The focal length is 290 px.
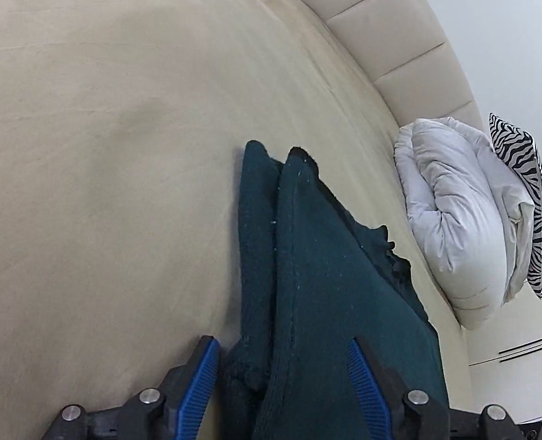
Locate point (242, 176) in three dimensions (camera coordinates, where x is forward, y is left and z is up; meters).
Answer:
(0.164, 0.016, 0.026)

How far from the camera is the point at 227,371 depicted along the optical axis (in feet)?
0.34

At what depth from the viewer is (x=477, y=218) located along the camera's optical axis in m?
0.53

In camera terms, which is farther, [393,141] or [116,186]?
[393,141]

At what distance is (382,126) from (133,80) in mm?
1032

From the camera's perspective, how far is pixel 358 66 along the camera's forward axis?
1.29m

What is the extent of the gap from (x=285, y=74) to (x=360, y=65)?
1.30m

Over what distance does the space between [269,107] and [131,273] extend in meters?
0.20

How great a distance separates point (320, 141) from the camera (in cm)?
31.2

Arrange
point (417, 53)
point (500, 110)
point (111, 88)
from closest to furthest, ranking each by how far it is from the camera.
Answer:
point (111, 88)
point (417, 53)
point (500, 110)

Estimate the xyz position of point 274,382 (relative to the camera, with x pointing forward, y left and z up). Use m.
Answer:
(0.105, -0.001, -0.068)

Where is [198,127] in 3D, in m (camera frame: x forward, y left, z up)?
(0.156, 0.042, 0.055)

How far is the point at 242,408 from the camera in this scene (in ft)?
0.31

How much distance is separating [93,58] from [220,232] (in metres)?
0.12

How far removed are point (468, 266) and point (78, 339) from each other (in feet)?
2.29

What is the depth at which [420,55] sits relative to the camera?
1232mm

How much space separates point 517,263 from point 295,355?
864 mm

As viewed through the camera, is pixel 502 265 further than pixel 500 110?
No

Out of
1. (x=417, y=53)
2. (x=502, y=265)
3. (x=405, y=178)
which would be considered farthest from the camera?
(x=417, y=53)

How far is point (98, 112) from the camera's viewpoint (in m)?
0.11

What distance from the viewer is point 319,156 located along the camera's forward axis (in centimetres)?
28.7

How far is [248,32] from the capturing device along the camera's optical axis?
0.989ft
